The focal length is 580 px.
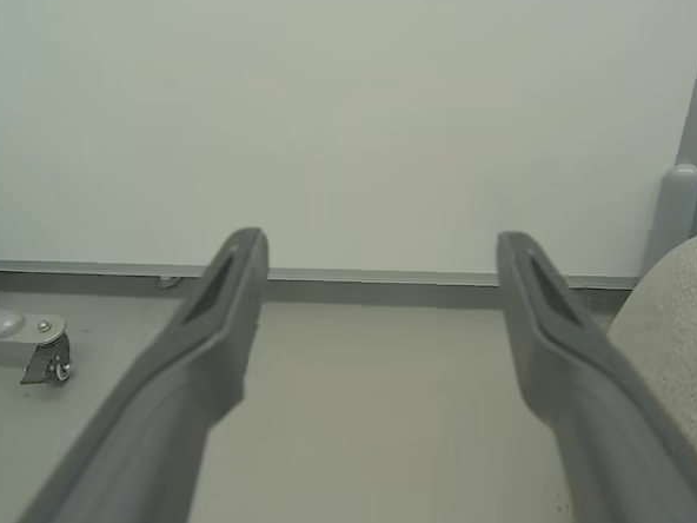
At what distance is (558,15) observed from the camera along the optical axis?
552 mm

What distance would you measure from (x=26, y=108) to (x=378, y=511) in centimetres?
60.3

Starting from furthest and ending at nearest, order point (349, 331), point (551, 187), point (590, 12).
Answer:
point (349, 331)
point (551, 187)
point (590, 12)

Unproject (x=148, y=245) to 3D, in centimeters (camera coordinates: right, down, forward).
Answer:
(-26.6, -2.2, 79.4)

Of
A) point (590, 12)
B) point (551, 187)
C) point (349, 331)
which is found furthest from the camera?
point (349, 331)

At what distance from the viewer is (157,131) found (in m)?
0.693

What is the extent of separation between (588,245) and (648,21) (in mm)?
250

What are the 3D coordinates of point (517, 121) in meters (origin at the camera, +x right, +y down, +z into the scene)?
(0.178, -0.147, 0.613)

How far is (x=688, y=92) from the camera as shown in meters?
0.568

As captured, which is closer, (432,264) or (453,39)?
(453,39)

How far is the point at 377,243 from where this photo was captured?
2.400ft

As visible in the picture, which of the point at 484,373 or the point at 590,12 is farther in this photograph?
the point at 484,373

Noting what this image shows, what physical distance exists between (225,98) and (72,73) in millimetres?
179

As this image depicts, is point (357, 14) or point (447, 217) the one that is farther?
point (447, 217)

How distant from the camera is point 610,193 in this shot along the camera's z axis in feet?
2.095

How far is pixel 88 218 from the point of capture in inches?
30.84

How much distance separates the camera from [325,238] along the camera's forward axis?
0.741 metres

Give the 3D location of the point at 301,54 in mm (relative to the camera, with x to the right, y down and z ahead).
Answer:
(-48, -217, 614)

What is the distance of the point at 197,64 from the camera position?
0.638 meters

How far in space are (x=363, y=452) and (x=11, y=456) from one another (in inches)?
15.27

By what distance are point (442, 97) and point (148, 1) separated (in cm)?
32.0

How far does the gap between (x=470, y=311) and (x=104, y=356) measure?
47.8cm

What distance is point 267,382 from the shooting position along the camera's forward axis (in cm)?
70.6
